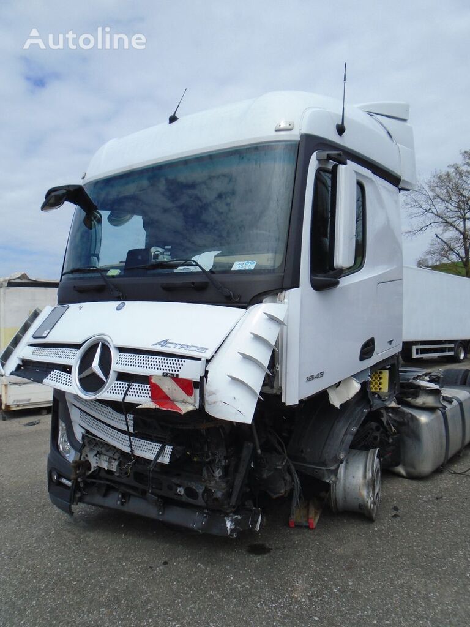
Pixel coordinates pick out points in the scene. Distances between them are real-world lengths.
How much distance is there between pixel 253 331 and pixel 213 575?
1664 millimetres

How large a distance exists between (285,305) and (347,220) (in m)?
0.71

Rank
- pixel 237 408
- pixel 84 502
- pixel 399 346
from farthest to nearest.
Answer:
1. pixel 399 346
2. pixel 84 502
3. pixel 237 408

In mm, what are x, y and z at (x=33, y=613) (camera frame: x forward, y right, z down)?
(2770, -1119, 1665)

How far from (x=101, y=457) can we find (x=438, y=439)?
132 inches

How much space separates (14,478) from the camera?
207 inches

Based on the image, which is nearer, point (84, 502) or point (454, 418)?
point (84, 502)

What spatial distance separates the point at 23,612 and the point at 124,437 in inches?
42.3

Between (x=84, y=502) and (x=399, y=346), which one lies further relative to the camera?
(x=399, y=346)

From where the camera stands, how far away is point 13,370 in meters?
3.30

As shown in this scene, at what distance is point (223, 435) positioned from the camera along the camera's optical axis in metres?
2.97

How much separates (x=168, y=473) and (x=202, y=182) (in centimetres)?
190

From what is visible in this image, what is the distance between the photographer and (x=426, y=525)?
3.92m

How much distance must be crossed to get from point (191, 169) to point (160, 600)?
269cm

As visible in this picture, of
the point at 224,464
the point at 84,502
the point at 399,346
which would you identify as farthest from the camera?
the point at 399,346

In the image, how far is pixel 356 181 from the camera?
11.7ft

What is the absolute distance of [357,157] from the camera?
374cm

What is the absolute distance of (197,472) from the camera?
122 inches

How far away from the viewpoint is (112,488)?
3531 millimetres

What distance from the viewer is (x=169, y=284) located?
3084 mm

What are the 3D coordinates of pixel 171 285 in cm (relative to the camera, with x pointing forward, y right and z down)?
(308, -39, -18)

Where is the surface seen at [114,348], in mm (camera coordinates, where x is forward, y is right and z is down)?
(2770, -671, 195)
